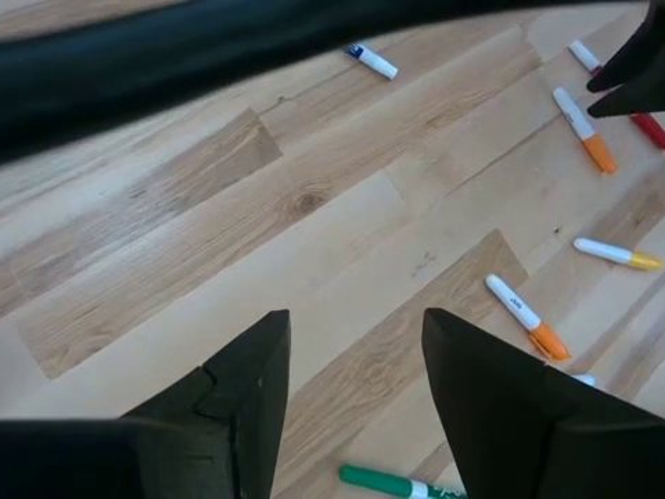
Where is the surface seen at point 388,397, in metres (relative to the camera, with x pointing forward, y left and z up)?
(0.296, -0.037, -0.097)

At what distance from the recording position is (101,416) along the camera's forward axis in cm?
24.0

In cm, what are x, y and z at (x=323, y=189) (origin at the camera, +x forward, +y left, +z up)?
(31.0, 0.7, 4.1)

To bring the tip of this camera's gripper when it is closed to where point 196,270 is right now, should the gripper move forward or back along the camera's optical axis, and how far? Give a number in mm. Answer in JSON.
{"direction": "forward", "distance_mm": 162}

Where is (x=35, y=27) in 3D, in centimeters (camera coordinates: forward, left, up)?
(26.9, 18.3, 13.7)

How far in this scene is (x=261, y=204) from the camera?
0.29 meters

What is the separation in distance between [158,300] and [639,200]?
1.353 ft

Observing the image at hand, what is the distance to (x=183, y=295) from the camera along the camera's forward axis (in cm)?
26.7

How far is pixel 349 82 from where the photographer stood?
1.097 ft

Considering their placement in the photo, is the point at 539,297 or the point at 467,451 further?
the point at 539,297

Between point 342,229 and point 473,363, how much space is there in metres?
0.23

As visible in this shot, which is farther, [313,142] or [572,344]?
[572,344]

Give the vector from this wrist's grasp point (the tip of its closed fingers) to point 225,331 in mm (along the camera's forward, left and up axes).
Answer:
(161, 72, -30)

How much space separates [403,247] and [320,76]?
0.452ft

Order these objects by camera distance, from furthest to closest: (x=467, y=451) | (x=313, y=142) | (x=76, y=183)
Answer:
(x=313, y=142)
(x=76, y=183)
(x=467, y=451)

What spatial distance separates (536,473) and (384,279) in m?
0.25

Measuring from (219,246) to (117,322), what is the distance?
7.4 centimetres

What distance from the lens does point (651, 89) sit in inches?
12.80

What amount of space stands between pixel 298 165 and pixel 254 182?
0.03 m

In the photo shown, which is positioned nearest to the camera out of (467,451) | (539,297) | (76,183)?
(467,451)

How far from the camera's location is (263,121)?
1.005ft

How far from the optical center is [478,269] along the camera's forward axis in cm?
33.8

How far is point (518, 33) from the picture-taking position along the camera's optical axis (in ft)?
1.31

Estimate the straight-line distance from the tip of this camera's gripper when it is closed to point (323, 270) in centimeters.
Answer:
19.0

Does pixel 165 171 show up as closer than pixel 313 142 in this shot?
Yes

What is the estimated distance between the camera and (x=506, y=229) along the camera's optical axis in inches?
13.92

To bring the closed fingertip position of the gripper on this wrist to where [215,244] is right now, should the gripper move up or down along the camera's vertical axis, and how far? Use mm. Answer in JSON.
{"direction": "up", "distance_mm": 23}
